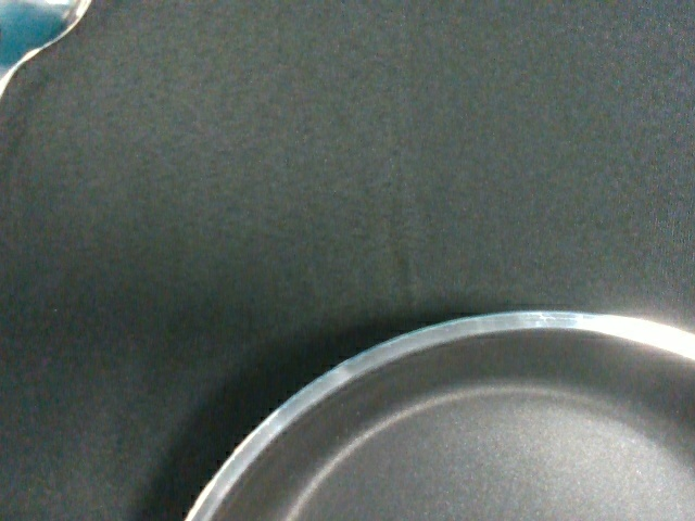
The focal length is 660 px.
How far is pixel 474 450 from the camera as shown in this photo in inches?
8.90

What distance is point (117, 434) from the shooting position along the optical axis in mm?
230

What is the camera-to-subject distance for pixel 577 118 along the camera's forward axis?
0.746 ft

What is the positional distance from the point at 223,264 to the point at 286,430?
65mm

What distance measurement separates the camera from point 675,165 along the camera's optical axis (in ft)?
0.744

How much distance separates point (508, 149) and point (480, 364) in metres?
0.075

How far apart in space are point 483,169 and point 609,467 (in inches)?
4.29

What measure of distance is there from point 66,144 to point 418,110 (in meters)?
0.122

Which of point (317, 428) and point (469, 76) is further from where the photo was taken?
point (469, 76)

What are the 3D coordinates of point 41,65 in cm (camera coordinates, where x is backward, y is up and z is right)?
(-23.1, 6.8, -10.6)

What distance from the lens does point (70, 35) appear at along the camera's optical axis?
0.758ft

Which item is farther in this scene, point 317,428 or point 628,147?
point 628,147

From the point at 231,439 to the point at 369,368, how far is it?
67 millimetres

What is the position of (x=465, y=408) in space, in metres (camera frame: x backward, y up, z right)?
(-0.226, -0.050, 0.040)

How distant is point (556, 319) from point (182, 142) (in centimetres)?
13.7

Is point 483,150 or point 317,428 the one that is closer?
point 317,428

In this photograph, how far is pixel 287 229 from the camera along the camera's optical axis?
0.752 feet

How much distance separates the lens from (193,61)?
0.754 feet

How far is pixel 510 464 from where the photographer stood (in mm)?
226

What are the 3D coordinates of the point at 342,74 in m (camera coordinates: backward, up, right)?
(-0.229, 0.065, -0.002)

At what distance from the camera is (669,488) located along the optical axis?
221 mm
